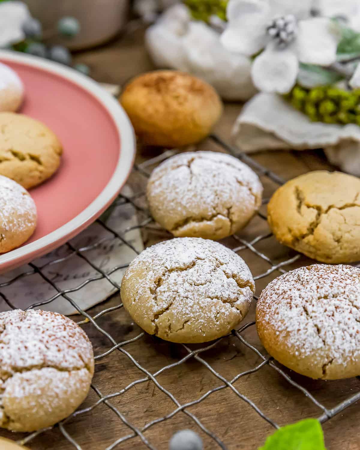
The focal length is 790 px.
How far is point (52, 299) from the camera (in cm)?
32.3
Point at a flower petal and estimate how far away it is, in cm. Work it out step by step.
Location: (275, 70)
Opposite edges: (260, 90), (291, 47)
Apparent span = √((291 - 260)² + (90 - 47)²) = 53 px
Physical span ≈ 2.5 cm
Distance from the camera = focal length · physical span / apparent span = 790 · 2.5 / 53 = 37.3 cm
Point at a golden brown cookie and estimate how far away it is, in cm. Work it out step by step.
Location: (187, 289)
Opposite edges: (121, 289), (254, 289)
Apparent span = 254 - 121 = 133 px
Physical span ≈ 5.2 cm
Distance from the camera = focal length · physical span / apparent span = 790 · 5.2 / 133 = 30.9 cm
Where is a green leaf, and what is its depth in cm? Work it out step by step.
Location: (316, 76)
Opposite edges: (298, 74), (342, 78)
Apparent span = √((342 - 298)² + (78 - 74)²) = 44 px
Physical span ≈ 2.2 cm
Distance from the camera = focal length · physical span / apparent span = 790 · 2.2 / 44 = 39.5 cm
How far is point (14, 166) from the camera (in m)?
0.347
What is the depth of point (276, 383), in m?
0.304
